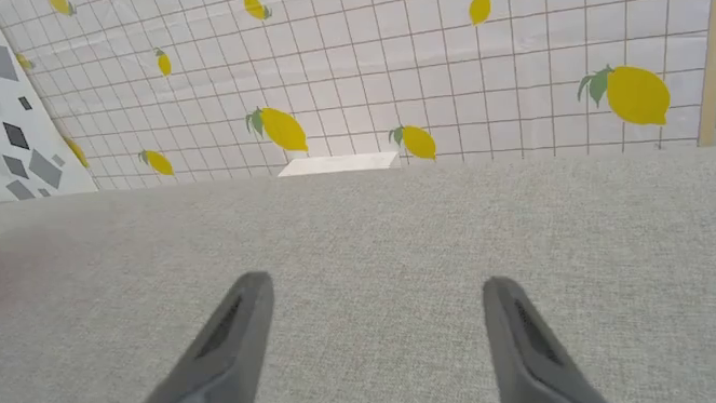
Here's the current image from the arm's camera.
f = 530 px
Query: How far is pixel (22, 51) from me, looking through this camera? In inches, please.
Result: about 43.9 in
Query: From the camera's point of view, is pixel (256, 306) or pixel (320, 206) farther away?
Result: pixel (320, 206)
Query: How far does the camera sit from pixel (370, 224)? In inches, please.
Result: about 12.3 in
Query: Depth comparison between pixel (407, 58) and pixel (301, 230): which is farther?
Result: pixel (407, 58)
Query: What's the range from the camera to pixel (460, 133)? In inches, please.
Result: about 34.2 in
